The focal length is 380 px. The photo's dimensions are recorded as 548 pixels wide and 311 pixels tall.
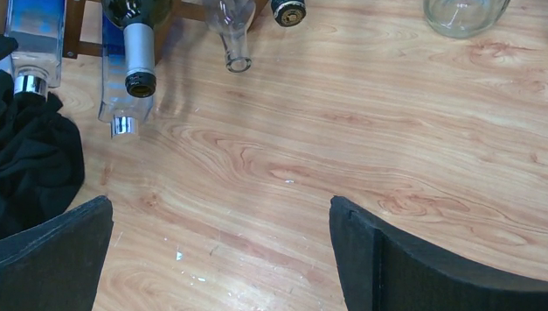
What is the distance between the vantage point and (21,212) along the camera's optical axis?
0.47 meters

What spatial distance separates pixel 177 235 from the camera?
45.3 centimetres

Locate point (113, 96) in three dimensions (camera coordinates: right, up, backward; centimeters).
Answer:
(-19.1, 6.9, -42.7)

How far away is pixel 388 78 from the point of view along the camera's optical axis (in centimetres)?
44.6

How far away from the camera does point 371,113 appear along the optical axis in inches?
17.25

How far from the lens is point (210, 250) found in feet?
1.43

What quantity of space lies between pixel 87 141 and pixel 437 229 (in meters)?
0.47

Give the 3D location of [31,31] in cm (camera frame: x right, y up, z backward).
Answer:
(-27.9, 14.3, -40.4)

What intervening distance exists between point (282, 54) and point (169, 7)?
16.6cm

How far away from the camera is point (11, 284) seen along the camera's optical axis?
0.251 feet

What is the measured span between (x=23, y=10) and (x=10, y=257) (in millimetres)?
444

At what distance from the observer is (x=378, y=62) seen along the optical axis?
45.6 cm

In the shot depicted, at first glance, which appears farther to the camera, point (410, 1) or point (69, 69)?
point (69, 69)

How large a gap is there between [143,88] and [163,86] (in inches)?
7.48

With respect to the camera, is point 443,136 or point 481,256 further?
point 443,136

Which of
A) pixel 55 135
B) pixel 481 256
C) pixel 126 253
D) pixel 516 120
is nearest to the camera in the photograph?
pixel 481 256

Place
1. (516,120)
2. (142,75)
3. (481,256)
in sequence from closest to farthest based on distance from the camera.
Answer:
(142,75), (481,256), (516,120)

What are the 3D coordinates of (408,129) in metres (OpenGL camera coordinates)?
(0.144, 0.028, -0.422)

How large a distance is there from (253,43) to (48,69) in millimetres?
258

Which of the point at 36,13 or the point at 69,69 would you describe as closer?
the point at 36,13

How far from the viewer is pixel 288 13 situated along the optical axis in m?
0.33

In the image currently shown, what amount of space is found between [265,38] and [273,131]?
137 millimetres

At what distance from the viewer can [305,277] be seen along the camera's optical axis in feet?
1.31
